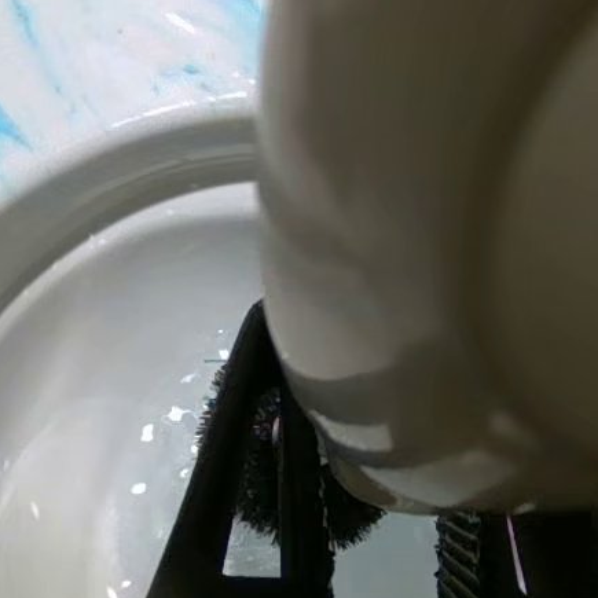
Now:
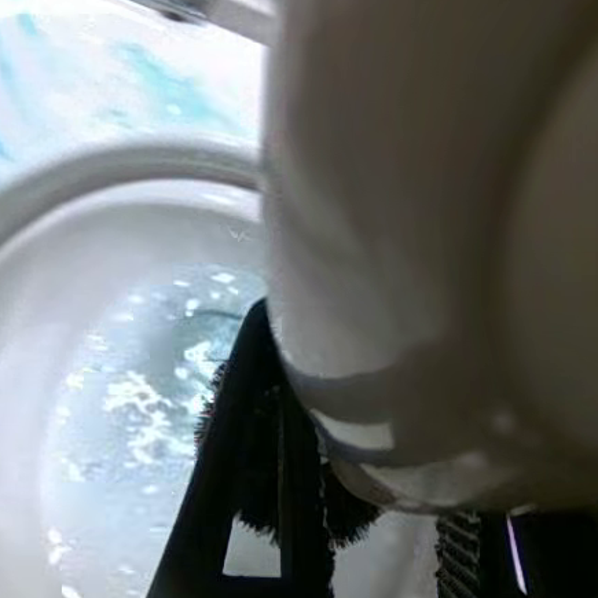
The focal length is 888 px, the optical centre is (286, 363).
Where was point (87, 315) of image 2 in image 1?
[148, 380]
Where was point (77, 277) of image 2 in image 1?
[134, 327]
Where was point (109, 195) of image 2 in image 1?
[177, 205]
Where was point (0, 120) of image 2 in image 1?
[14, 89]
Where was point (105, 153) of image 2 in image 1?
[173, 132]
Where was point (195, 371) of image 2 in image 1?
hidden
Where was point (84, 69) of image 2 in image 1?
[139, 6]
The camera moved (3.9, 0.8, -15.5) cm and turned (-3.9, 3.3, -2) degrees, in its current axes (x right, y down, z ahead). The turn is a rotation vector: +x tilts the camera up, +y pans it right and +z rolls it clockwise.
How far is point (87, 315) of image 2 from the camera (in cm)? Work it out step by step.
Match in image 1: (148, 380)
Lens distortion: small
Corrected for the turn = (148, 380) rotated by (3.9, -3.3, 2) degrees = (95, 314)
Shift in x = 95 - 87 = 8 px, too small to triangulate
Depth ≈ 54.8 cm
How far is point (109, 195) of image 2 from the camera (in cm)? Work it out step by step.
Match in image 1: (177, 205)
Lens distortion: small
Corrected for the turn = (177, 205) rotated by (3.9, -3.3, 2) degrees = (129, 135)
Shift in y = 135 - 195 = -60 px
Pixels from centre = 135 - 363 = -228 px
Depth = (focal length * move down - pixels from centre * move ahead) / shift = (888 * 0.8 - (-228) * (-15.5)) / (-60) = (710.4 - 3534) / (-60) = -2823.6 / (-60) = 47.1 cm
